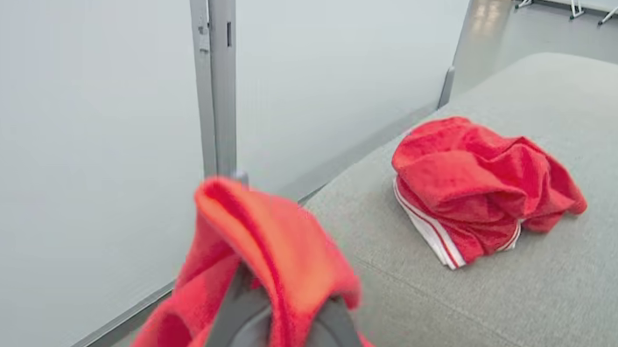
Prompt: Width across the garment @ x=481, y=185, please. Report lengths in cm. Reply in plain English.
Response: Edge to edge, the garment @ x=481, y=185 spans 15.1 cm.

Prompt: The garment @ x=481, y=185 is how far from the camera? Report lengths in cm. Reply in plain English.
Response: As far as I can tell, the garment @ x=481, y=185 is 40.5 cm from the camera.

